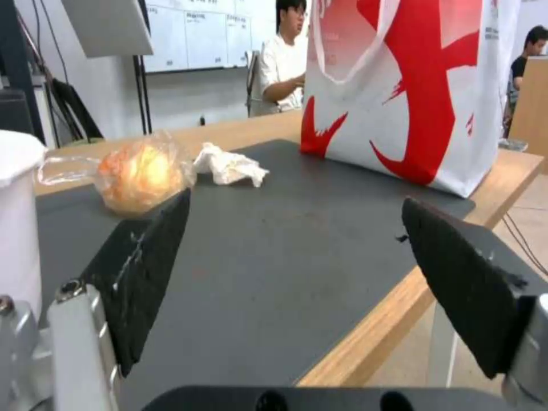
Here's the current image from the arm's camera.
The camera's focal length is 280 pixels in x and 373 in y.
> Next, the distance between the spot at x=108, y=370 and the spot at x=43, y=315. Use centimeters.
18.4
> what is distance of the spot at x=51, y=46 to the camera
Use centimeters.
216.7
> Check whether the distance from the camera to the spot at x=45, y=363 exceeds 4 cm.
yes
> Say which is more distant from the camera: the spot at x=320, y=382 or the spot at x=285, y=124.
spot at x=285, y=124
